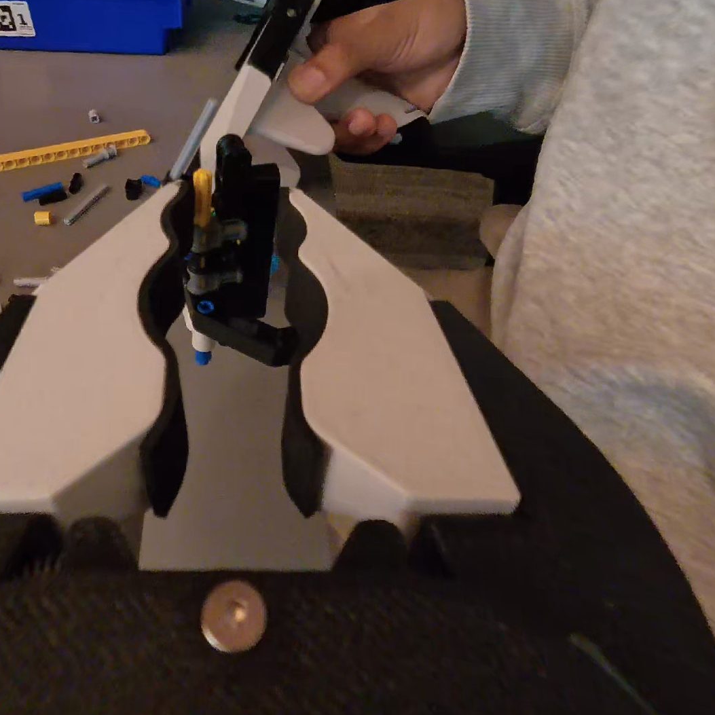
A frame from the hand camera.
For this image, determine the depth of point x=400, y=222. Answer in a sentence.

Its depth is about 1350 mm.

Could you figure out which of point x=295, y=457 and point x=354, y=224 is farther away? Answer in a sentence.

Point x=354, y=224 is more distant.

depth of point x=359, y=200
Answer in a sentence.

It's roughly 1343 mm from the lens.

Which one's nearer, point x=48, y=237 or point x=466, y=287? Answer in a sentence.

Point x=48, y=237 is closest.

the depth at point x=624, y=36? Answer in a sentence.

That's 236 mm.

